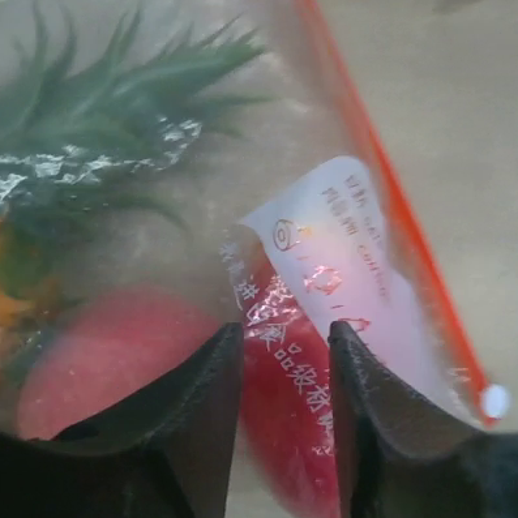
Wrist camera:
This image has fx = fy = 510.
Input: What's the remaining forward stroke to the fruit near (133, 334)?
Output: 0.5 centimeters
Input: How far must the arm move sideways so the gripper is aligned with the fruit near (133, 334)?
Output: 4.8 centimeters to the left
